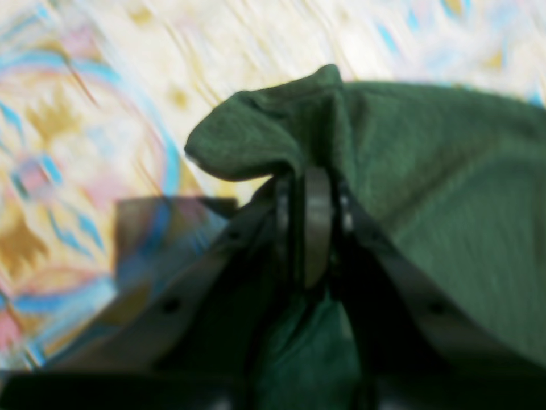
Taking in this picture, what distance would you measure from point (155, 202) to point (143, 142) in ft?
0.071

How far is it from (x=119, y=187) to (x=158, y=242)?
0.076 feet

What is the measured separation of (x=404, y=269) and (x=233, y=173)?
0.218 ft

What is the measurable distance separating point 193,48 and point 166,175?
48mm

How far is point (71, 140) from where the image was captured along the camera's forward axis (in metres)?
0.113

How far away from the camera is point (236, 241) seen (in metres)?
0.085

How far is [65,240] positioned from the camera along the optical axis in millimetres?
112

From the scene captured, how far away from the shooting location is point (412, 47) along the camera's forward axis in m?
0.124

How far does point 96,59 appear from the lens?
11.5cm

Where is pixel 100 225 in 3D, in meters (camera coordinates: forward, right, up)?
(0.113, -0.058, -0.007)

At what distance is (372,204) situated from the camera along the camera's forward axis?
12.0 cm

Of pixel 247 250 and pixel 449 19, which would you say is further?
pixel 449 19

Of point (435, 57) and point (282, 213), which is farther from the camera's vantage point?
point (435, 57)

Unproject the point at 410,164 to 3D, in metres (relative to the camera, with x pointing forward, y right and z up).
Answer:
(0.123, 0.057, 0.017)

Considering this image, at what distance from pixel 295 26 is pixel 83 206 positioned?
10.1 centimetres

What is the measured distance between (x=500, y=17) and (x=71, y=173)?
18.6cm

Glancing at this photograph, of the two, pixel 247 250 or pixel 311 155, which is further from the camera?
pixel 311 155

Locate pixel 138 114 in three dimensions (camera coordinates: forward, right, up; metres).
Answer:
(0.115, -0.047, 0.032)

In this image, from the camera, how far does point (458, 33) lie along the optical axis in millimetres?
126

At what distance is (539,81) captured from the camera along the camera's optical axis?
0.421 ft

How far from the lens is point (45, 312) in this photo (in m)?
0.111
